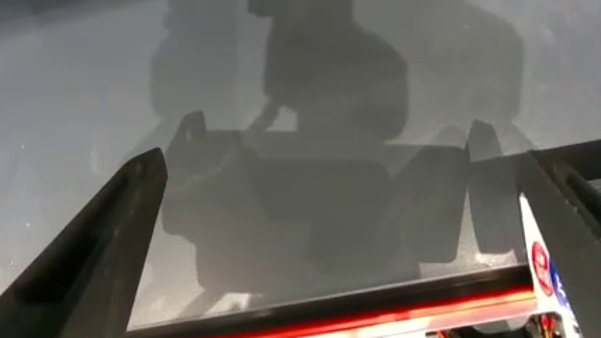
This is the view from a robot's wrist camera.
What's the distance between the surface at (462, 180) and the surface at (529, 259)? [cm]
3cm
Between the surface at (109, 62) and the surface at (353, 259), how far is it? [cm]
11cm
Is the surface at (218, 102) nearer than 8cm to the camera or not? Write 1 for yes and 0 for no.
0
Estimate the camera's range to the surface at (353, 259). [cm]
16cm
What's the distance from my viewpoint to the surface at (109, 62)? [cm]
17cm
Work out how far the surface at (462, 180) is from the camera's viewpoint. [cm]
16cm
does the surface at (413, 93) sit further than 30cm away from the lens
Write 1 for yes and 0 for no.
0
Is the surface at (529, 259) nearer than 28cm to the camera or not? Write 1 for yes and 0 for no.
1
